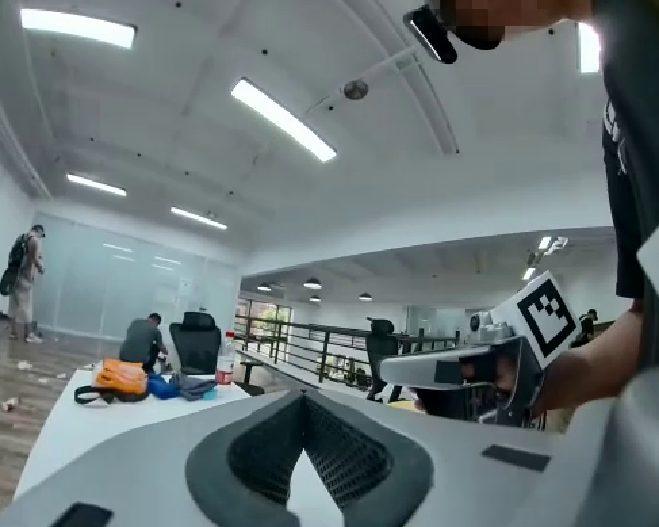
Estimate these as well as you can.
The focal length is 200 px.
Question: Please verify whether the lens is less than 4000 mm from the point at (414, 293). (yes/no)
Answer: no

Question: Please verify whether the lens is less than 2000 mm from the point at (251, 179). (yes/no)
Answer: no

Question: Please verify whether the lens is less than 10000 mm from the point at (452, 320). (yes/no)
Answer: yes

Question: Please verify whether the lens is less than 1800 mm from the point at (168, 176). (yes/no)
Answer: no

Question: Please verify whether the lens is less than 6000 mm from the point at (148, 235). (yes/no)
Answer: yes

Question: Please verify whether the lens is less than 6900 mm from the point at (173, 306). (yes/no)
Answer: yes

